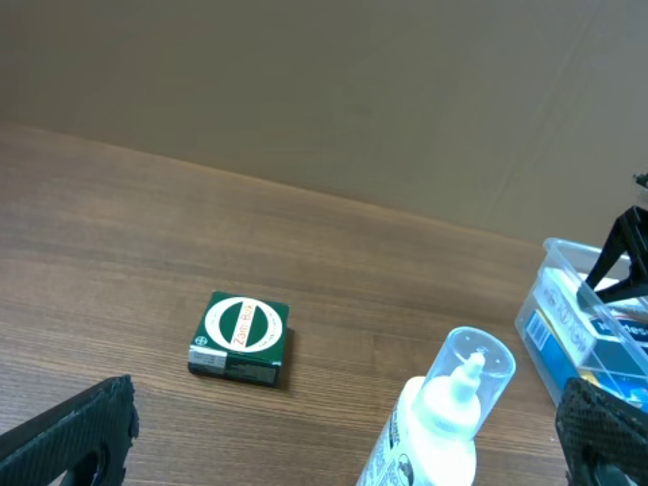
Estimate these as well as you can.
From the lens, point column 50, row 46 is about 53.7 cm away.
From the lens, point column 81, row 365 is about 29.5 cm away.
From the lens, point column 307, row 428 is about 29.0 cm away.
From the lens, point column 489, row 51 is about 51.7 cm away.
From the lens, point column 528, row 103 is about 54.6 cm away.
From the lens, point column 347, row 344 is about 36.8 cm away.
